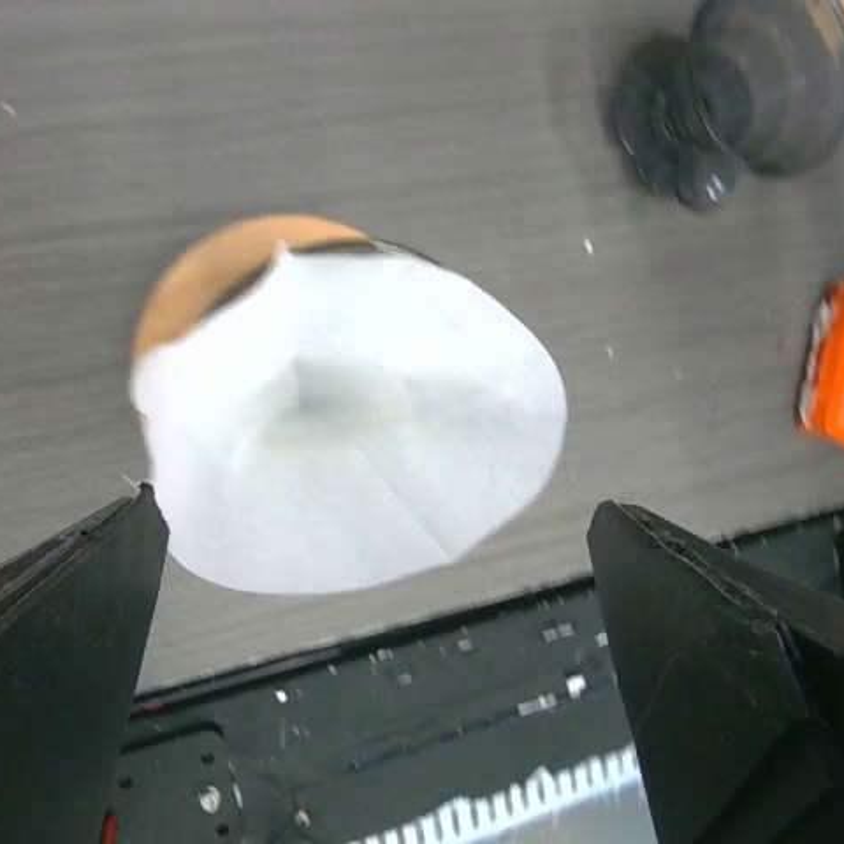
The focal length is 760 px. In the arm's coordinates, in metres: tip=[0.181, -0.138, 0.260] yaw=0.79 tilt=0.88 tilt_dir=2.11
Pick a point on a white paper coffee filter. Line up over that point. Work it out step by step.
White paper coffee filter: pixel (352, 408)
Where the gripper would land: (312, 481)
Gap right in the picture: about 0.011 m
Gap up in the picture: about 0.021 m
Picture right, in the arm's axes = (cos(yaw), sin(yaw)) = (cos(0.79), sin(0.79)) = (0.704, 0.710)
Picture up, in the arm's axes = (-sin(yaw), cos(yaw)) = (-0.710, 0.704)
Move = gap right * picture right + gap up * picture up = 0.011 * (0.704, 0.710) + 0.021 * (-0.710, 0.704) = (-0.007, 0.023) m
Target = tip + move = (0.181, -0.138) + (-0.007, 0.023) = (0.174, -0.115) m
Length of the move = sqrt((-0.007)^2 + 0.023^2) = 0.024 m
Lined up to begin with (within 0.02 m)? 0.024 >= 0.02, so no
